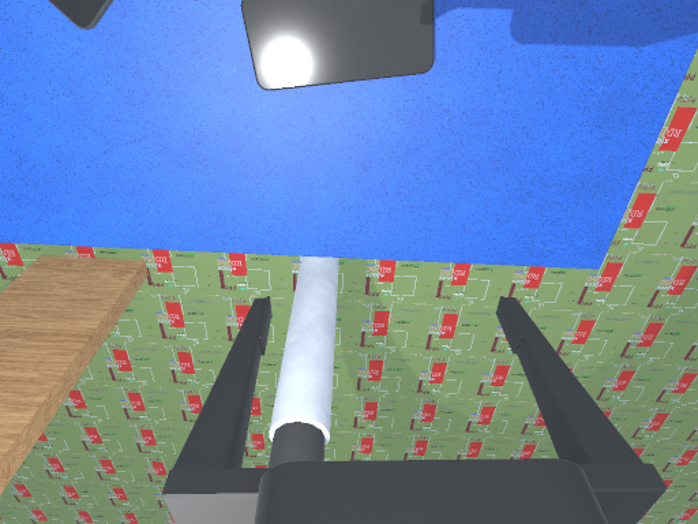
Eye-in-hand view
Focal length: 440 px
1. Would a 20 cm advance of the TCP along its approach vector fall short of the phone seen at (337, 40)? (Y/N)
Y
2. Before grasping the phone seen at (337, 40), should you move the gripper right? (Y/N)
N
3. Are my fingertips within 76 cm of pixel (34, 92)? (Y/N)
Y
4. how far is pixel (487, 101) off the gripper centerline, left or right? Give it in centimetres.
11.9 cm right
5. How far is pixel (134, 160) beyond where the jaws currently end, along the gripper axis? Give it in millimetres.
299 mm
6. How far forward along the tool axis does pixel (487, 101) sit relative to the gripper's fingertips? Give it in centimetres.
29.1 cm
